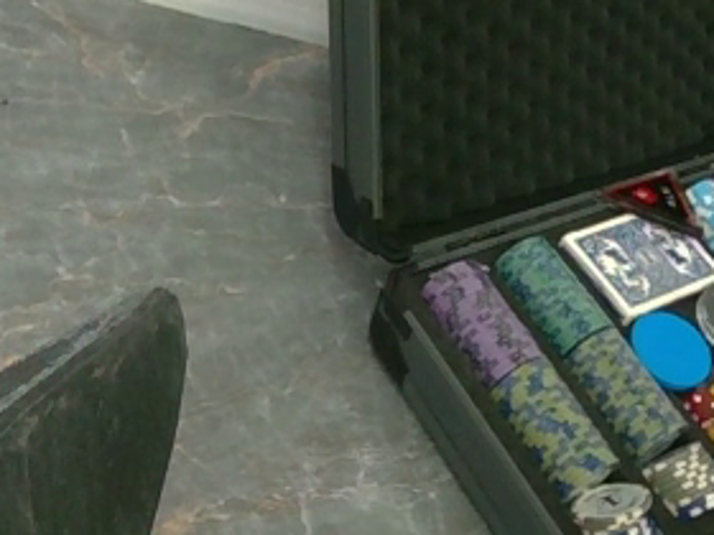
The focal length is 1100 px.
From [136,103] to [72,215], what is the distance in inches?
3.88

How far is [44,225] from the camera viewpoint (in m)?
0.618

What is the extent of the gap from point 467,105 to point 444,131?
0.021 meters

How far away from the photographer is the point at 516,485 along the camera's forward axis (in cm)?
53.8

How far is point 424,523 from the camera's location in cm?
56.6

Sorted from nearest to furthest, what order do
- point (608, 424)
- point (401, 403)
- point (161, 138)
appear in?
point (608, 424) → point (401, 403) → point (161, 138)

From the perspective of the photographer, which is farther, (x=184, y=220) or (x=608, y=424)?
(x=184, y=220)

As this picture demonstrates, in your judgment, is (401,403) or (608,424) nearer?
(608,424)

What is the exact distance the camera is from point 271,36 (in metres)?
0.768

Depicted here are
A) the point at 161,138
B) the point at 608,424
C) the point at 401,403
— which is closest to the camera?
the point at 608,424

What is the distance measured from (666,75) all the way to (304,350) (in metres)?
0.297

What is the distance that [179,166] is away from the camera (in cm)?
67.1

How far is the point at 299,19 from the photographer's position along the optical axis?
77.7 cm

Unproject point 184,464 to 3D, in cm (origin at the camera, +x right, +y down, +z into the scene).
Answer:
(-8.0, 9.3, 55.3)

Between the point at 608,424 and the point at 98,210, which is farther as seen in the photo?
the point at 98,210

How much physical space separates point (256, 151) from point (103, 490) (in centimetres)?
57.9

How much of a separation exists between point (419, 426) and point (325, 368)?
2.36 inches

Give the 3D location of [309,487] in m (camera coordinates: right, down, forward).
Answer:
(-0.021, 0.108, 0.563)

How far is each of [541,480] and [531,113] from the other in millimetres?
222

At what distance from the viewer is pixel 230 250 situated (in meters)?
0.643

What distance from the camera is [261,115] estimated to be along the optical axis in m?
0.717

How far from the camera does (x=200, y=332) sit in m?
0.603

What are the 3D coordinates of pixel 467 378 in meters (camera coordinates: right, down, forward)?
(0.057, 0.056, 0.563)
